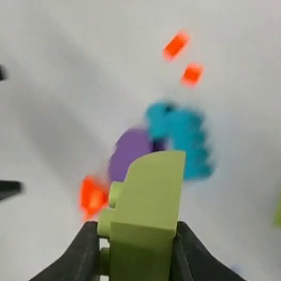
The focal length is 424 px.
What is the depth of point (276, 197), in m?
0.35
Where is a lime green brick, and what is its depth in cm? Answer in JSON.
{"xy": [152, 193], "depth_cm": 13.6}
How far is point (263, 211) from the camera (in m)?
0.36
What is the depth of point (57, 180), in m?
0.49
